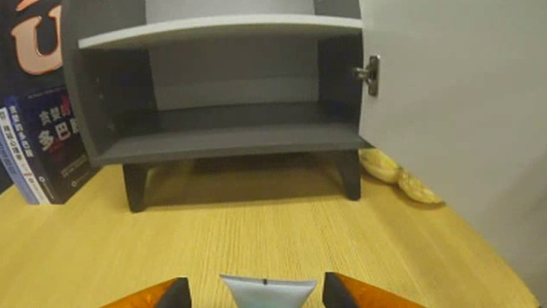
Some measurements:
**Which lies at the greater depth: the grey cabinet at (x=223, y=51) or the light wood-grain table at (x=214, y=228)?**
the grey cabinet

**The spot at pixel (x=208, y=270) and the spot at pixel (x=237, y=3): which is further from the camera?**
the spot at pixel (x=237, y=3)

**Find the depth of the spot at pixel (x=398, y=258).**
24 centimetres

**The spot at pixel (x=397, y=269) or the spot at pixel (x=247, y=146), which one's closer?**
the spot at pixel (x=397, y=269)

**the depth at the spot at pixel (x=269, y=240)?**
27 centimetres

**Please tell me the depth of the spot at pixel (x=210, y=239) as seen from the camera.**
27 centimetres

